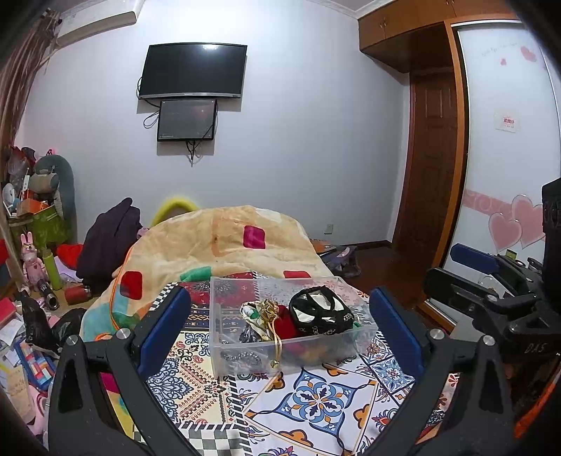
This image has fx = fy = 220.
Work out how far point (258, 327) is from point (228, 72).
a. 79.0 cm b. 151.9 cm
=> b
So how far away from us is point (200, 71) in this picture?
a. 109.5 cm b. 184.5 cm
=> a
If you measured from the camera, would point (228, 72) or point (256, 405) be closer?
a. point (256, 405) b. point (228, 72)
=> a
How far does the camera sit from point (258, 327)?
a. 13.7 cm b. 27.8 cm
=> b
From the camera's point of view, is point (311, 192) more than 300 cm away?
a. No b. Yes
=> a
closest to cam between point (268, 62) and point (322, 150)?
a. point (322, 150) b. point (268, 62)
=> b
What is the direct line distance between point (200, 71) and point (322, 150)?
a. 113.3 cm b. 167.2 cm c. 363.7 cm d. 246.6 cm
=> a
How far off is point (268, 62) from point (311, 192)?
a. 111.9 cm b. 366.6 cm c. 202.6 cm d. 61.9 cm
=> a
